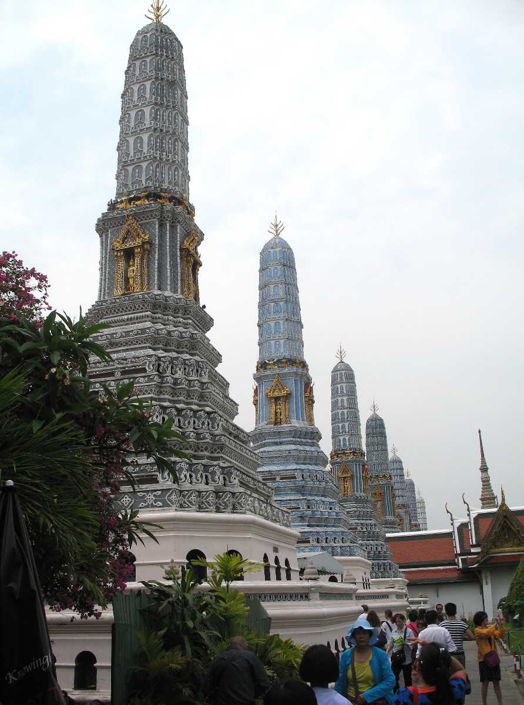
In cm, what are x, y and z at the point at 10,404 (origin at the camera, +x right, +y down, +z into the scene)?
(-255, 53, 748)

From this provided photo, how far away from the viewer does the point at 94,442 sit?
872cm

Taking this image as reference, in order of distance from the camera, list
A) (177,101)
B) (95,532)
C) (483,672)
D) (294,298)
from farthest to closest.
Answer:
(294,298)
(177,101)
(483,672)
(95,532)

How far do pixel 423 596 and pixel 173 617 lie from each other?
130ft

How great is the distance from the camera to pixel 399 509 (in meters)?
75.5

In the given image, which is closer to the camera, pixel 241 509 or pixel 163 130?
pixel 241 509

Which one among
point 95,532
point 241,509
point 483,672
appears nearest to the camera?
point 95,532

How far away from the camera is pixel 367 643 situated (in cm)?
643

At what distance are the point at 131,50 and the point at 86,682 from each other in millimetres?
19156

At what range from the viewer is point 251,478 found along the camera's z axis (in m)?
19.1

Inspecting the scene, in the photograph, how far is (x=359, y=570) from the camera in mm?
29922

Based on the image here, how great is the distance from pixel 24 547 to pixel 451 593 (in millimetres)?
49165

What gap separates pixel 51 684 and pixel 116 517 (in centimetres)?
452

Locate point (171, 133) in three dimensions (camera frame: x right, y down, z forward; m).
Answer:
(-2.77, -6.70, 22.48)

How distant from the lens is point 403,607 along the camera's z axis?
96.0ft

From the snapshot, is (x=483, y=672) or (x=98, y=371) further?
(x=98, y=371)

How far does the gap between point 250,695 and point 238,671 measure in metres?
0.26

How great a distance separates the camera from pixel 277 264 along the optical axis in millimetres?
35625

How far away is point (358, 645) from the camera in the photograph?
6.43 m

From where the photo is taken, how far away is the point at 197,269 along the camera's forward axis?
21.8 meters

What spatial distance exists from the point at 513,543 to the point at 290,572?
27.7 m

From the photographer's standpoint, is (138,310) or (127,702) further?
(138,310)

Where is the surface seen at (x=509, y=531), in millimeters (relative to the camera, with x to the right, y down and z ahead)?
(14470, 10513, 43156)
